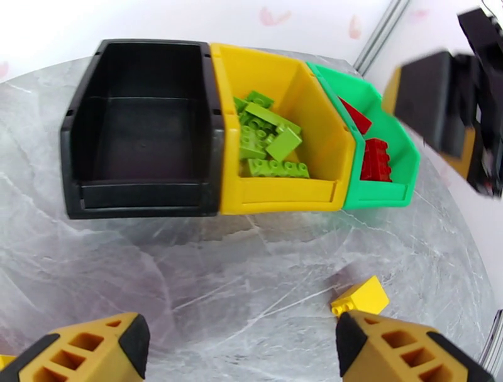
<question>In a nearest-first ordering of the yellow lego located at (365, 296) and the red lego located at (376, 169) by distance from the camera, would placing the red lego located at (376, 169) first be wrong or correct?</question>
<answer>wrong</answer>
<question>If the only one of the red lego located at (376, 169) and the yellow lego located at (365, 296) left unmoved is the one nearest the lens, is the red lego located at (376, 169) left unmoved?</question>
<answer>no</answer>
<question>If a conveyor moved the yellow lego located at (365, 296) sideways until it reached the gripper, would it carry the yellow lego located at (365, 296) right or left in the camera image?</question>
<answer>left</answer>
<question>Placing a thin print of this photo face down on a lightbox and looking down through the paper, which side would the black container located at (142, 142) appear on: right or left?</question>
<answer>right</answer>
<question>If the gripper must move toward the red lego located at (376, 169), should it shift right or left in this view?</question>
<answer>right</answer>
